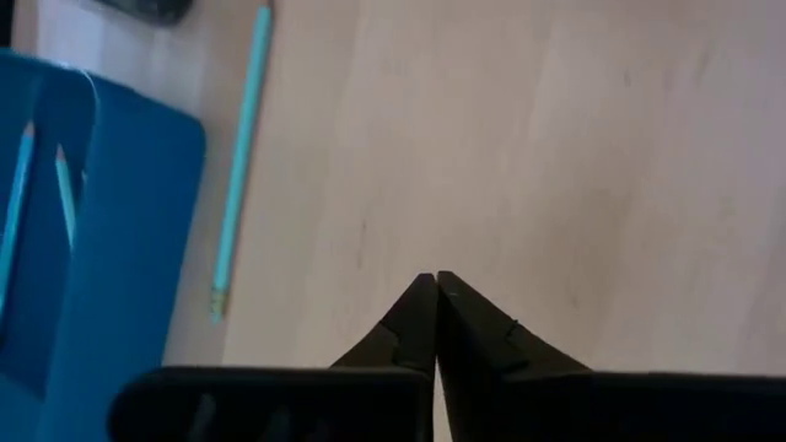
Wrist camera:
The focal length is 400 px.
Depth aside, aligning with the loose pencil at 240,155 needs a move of 3.9 in left and 0.6 in up.
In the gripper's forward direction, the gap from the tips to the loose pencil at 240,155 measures 5.1 in.
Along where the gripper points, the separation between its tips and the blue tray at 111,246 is 3.2 in.
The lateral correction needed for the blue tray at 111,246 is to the left.
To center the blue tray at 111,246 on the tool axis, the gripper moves 6.0 in left and 0.8 in down.
